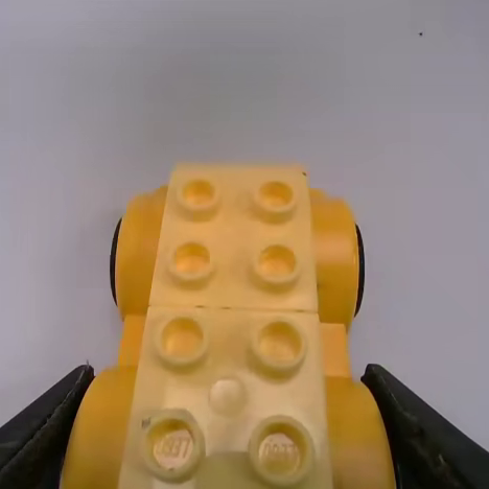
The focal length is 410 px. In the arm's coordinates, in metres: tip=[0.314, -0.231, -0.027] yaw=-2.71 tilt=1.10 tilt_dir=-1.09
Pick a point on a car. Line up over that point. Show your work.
Car: at (159, 238)
Spot straight below the gripper: (221, 390)
Error right in the picture: about -0.011 m
Error up in the picture: about 0.025 m
Picture right, in the arm's axes = (cos(yaw), sin(yaw)) = (cos(-2.71), sin(-2.71)) = (-0.908, -0.418)
Picture up, in the arm's axes = (-sin(yaw), cos(yaw)) = (0.418, -0.908)
Move = error right * picture right + error up * picture up = -0.011 * (-0.908, -0.418) + 0.025 * (0.418, -0.908) = (0.020, -0.018) m
Target = tip + move = (0.314, -0.231) + (0.020, -0.018) = (0.334, -0.249) m
Length of the move = sqrt(0.020^2 + (-0.018)^2) = 0.027 m
Lined up to begin with (within 0.02 m)? 0.027 >= 0.02, so no
